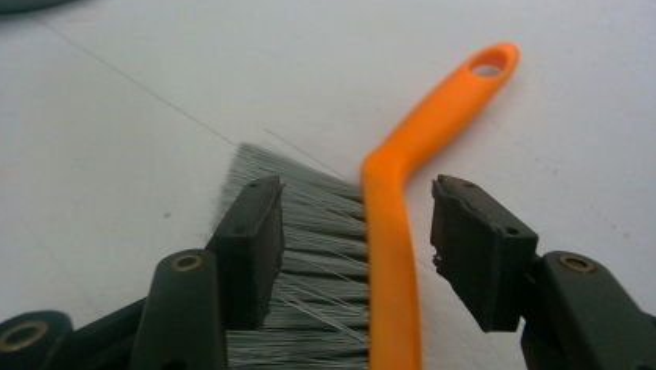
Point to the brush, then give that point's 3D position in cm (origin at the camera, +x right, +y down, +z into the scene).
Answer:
[391,254], at (2.3, 2.5, 12.4)

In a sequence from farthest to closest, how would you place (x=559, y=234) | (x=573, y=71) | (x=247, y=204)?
(x=573, y=71)
(x=559, y=234)
(x=247, y=204)

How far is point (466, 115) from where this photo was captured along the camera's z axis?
0.557ft

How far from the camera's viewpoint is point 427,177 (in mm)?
162

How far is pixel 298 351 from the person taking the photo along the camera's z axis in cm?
11.0

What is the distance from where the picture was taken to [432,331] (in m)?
0.13

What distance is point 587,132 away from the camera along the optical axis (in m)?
0.17

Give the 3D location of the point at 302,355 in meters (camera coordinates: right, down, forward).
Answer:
(-0.008, 0.055, 0.110)

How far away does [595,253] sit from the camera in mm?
138

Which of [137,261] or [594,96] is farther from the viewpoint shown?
[594,96]

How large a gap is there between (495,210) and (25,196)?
0.21 m

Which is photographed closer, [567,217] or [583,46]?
[567,217]

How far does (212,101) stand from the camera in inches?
7.82

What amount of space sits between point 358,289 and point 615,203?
121 millimetres

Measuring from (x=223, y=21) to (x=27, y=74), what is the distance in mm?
134

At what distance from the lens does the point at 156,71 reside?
0.710 feet

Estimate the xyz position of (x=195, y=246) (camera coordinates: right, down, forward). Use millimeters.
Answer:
(-59, 28, 153)

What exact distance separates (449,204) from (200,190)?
0.12 m
